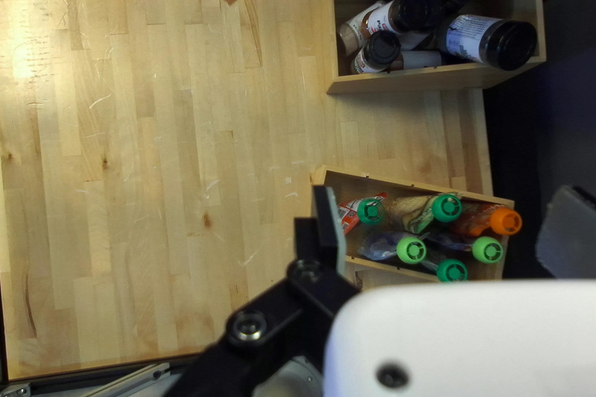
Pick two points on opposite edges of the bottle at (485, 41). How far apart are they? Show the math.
True size ~ 12.9 cm
Edges: (436, 35), (535, 48)
Size in the image = sqrt((535 - 436)**2 + (48 - 35)**2) = 100 px
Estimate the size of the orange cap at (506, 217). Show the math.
True size ~ 3.2 cm
Edges: (506, 207), (506, 235)
Size in the image = 235 - 207 = 28 px
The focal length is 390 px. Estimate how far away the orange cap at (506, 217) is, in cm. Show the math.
Distance from the camera = focal length * true size / size in the image = 390 * 3.2 / 28 = 44.6 cm
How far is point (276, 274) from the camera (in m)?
0.597
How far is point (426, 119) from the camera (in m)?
0.622
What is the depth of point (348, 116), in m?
0.611
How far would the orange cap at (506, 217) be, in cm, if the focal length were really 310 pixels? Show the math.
Distance from the camera = focal length * true size / size in the image = 310 * 3.2 / 28 = 35.4 cm
